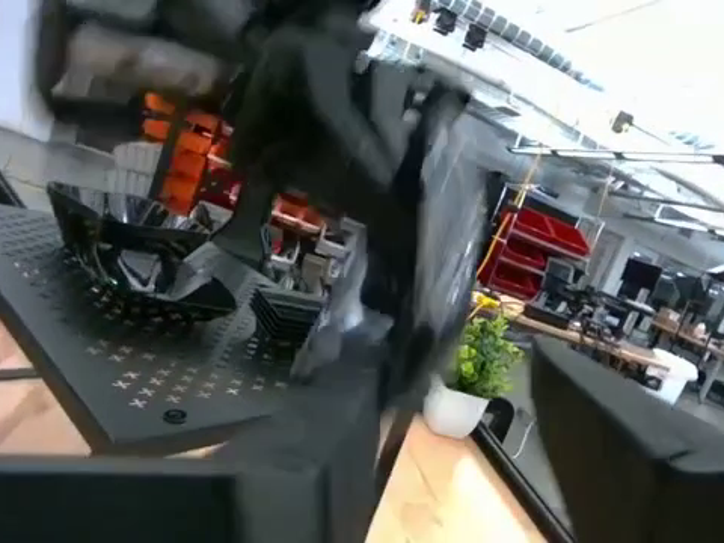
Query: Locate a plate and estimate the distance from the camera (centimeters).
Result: (148, 272), 34 cm
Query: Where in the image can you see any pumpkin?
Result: I can't see the pumpkin here.
